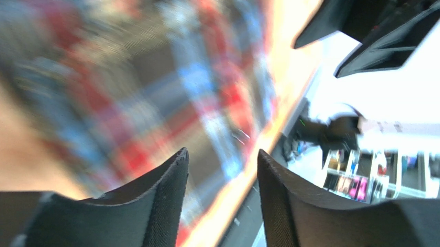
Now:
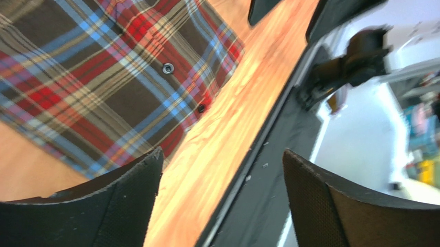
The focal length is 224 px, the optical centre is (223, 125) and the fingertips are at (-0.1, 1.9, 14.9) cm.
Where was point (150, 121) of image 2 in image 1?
[208, 182]
